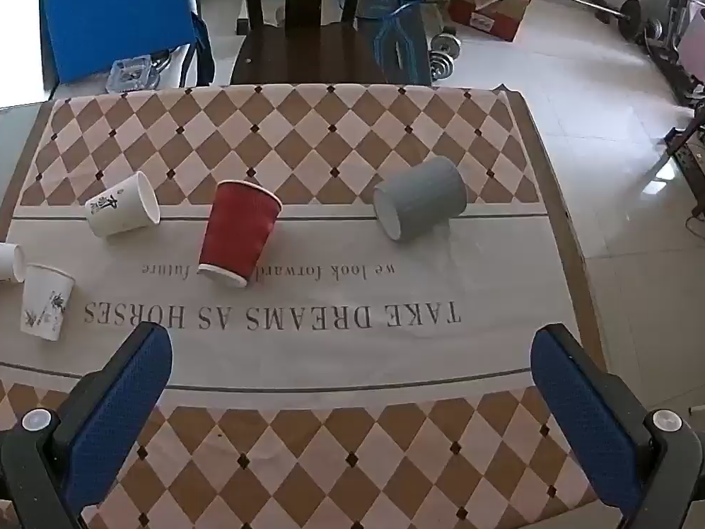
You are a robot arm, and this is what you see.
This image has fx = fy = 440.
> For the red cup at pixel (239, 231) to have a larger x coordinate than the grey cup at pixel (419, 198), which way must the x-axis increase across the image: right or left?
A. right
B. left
B
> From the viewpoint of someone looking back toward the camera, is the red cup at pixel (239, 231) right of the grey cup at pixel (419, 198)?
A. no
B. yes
B
